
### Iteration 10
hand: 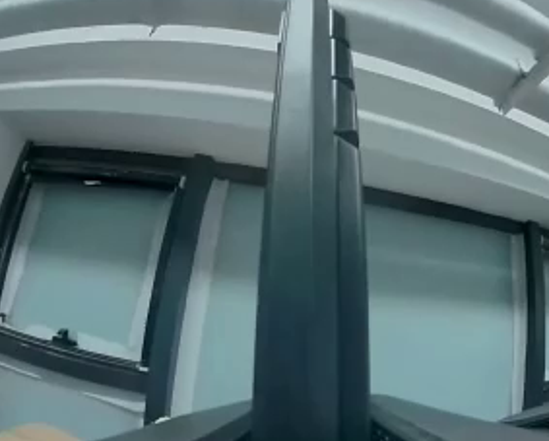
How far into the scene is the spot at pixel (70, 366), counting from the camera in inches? 38.3 inches
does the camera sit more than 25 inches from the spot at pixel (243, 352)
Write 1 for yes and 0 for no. 1
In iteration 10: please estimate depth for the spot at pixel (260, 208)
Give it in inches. 49.6 inches
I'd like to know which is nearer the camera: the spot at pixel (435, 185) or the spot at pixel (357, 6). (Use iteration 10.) the spot at pixel (357, 6)

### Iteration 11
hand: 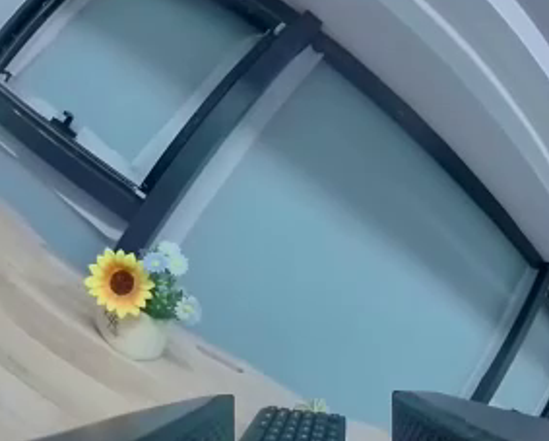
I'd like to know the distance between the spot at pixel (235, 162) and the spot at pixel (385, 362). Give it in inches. 39.4 inches
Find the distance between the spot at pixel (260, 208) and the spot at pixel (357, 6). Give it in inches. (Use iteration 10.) 32.5 inches
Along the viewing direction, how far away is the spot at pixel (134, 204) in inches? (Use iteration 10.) 48.6 inches
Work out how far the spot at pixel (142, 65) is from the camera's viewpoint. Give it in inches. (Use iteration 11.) 38.4 inches
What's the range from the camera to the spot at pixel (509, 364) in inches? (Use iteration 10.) 40.8 inches
